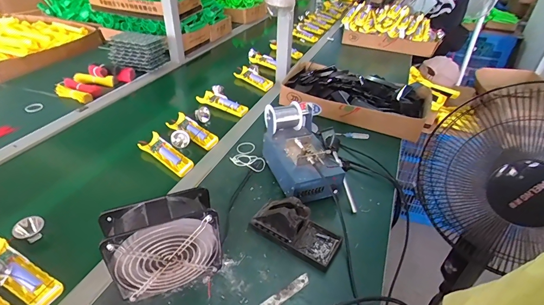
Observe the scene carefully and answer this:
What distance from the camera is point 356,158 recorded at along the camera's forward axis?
780mm

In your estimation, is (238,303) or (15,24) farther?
(15,24)

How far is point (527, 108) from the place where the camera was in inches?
20.85

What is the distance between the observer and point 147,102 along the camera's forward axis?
3.687 feet

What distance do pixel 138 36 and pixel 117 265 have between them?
2.951ft

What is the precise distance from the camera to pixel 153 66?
109.3 centimetres

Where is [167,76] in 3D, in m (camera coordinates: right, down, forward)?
(-0.399, -0.289, 1.197)

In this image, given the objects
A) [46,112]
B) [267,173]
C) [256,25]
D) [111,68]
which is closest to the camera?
[267,173]

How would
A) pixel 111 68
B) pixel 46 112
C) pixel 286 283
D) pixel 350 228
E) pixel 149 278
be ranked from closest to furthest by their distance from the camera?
1. pixel 149 278
2. pixel 286 283
3. pixel 350 228
4. pixel 46 112
5. pixel 111 68

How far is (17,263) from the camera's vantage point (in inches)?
18.83

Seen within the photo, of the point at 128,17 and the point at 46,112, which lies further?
the point at 128,17

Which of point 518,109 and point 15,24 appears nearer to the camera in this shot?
point 518,109

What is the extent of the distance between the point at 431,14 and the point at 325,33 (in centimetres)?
91.1

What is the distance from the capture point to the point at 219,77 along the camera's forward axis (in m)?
1.53

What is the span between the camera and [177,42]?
1.16 meters

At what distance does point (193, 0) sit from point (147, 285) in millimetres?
1073

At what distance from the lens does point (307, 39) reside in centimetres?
151.4

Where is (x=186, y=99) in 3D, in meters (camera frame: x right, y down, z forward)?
(-0.356, -0.220, 1.312)

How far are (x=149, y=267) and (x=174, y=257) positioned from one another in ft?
0.11

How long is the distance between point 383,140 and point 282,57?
425 millimetres

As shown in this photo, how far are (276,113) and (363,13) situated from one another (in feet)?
3.44

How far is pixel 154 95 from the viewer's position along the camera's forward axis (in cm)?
116.2

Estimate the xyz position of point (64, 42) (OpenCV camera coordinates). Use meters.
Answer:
(-0.837, -0.443, 1.271)
